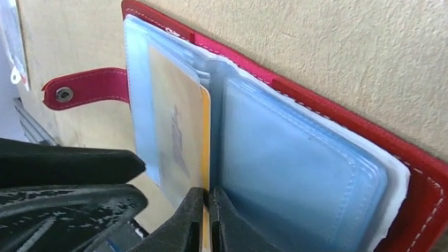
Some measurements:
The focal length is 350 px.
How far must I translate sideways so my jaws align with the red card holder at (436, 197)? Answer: right 53 mm
